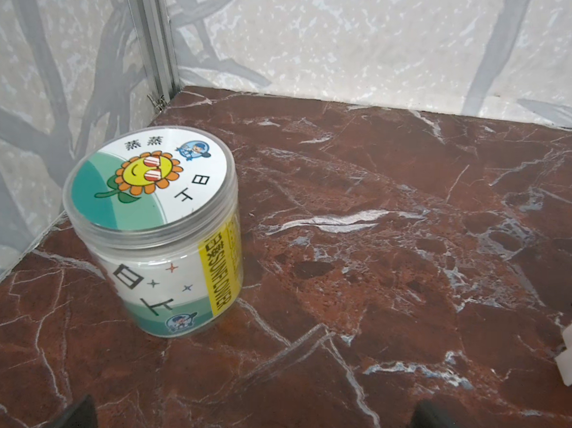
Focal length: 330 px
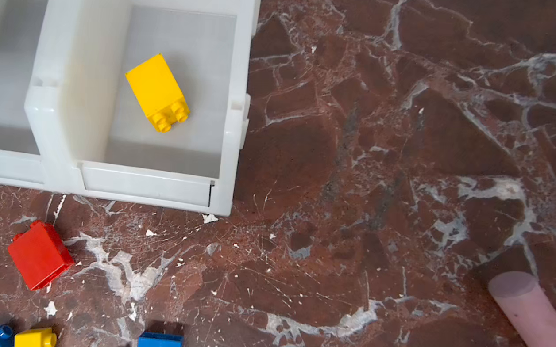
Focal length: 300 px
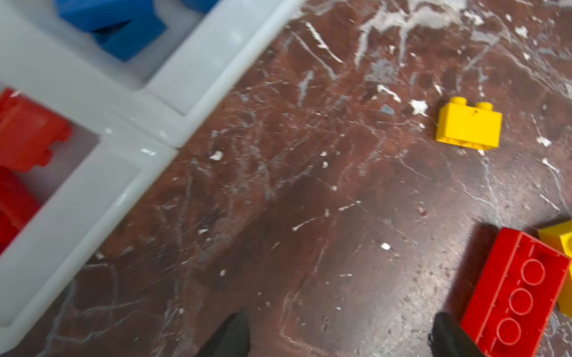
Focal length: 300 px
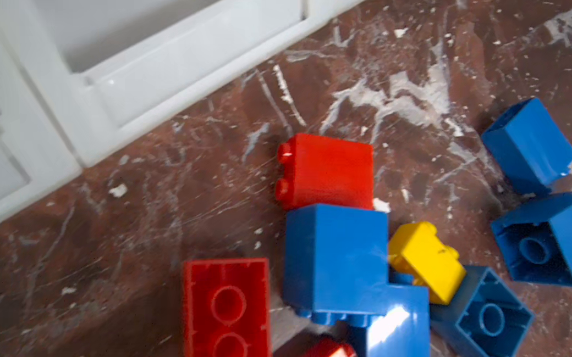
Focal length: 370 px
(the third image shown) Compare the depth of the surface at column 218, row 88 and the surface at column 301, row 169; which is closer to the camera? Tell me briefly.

The surface at column 218, row 88 is nearer.

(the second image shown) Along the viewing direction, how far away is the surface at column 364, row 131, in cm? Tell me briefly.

Roughly 27.3 cm.

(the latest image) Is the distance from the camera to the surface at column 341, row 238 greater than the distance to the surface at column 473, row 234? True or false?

false

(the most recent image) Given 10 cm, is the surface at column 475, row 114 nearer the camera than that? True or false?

false

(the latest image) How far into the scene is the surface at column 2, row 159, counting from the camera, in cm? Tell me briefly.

10.1 cm.

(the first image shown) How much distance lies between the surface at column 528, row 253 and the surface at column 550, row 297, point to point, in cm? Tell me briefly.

About 3.4 cm.

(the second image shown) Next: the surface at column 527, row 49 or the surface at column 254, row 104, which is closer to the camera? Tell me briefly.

It looks like the surface at column 254, row 104 is nearer.

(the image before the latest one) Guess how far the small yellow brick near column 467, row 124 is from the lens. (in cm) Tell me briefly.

About 15.4 cm from the camera.

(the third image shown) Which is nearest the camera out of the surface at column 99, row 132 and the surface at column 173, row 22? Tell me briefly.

The surface at column 99, row 132, I think.

